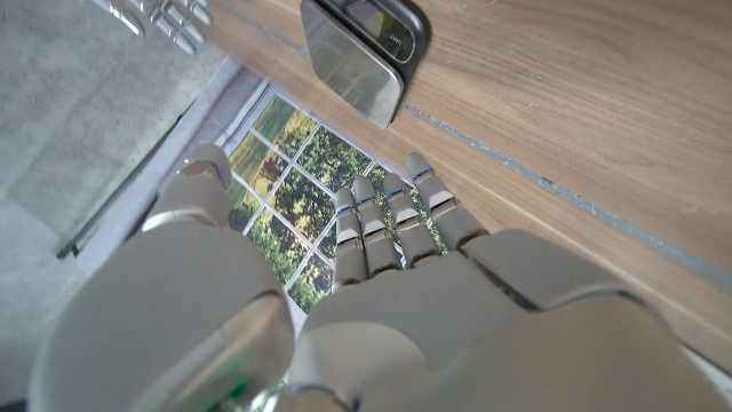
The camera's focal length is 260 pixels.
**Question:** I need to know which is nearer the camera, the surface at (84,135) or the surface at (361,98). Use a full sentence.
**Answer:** Of the surface at (84,135) and the surface at (361,98), the lower depth value goes to the surface at (361,98).

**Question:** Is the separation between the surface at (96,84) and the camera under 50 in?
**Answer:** yes

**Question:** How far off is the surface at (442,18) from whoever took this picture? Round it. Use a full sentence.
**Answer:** The surface at (442,18) is at a depth of 8 in.

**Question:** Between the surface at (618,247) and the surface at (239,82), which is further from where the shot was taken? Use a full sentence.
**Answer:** Out of the surface at (239,82) and the surface at (618,247), the one further from the camera is the surface at (239,82).

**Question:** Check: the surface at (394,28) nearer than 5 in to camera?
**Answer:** no

